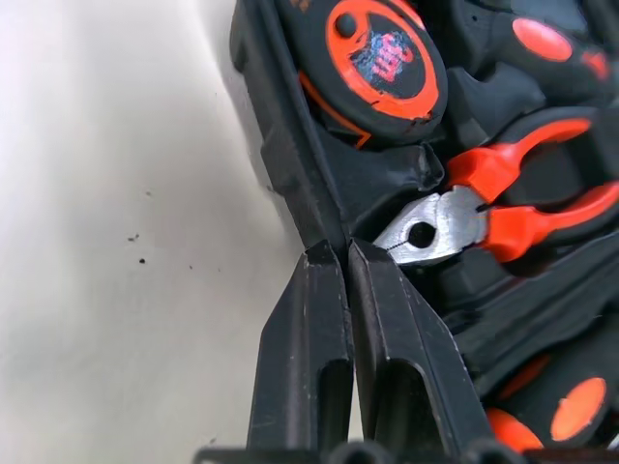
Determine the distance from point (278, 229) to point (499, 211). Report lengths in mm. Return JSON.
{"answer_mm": 75}
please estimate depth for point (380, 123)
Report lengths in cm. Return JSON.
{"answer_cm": 11}
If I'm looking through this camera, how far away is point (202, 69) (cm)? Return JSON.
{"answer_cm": 14}
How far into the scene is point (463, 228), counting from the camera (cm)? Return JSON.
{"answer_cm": 12}
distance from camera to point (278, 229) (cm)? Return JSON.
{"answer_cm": 13}
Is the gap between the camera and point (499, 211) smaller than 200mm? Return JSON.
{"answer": true}
